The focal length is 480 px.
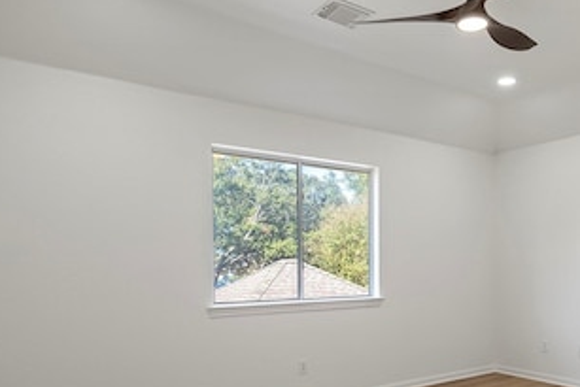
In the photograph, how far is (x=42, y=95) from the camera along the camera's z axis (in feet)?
11.6

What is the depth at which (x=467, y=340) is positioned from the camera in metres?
4.86

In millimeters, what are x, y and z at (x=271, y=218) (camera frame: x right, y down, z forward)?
(-122, 232, 4231)

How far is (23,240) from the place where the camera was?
3.36 metres

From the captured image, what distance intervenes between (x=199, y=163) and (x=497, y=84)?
105 inches

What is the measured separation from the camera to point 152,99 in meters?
3.81

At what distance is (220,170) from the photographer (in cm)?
406

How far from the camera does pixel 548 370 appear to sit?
4.41 m

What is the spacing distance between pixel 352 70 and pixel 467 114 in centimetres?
148

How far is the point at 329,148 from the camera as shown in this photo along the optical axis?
4.38m

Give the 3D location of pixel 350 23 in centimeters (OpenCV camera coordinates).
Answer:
(44, -110, 340)

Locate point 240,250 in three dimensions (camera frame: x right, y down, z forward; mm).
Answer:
(-362, 484, 4058)

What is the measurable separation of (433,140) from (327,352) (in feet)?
7.99

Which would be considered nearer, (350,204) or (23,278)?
(23,278)

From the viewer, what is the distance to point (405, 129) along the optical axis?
4718 mm

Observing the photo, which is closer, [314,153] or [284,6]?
[284,6]

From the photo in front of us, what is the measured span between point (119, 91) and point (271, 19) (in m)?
1.13

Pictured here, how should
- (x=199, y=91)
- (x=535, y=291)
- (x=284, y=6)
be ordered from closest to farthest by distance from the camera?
1. (x=284, y=6)
2. (x=199, y=91)
3. (x=535, y=291)

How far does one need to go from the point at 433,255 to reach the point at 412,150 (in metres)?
1.11

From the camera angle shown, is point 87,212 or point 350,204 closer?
point 87,212

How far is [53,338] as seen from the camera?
3.32 meters

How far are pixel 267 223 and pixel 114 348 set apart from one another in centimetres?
148

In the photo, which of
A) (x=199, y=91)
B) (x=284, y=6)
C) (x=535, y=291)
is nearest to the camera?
(x=284, y=6)
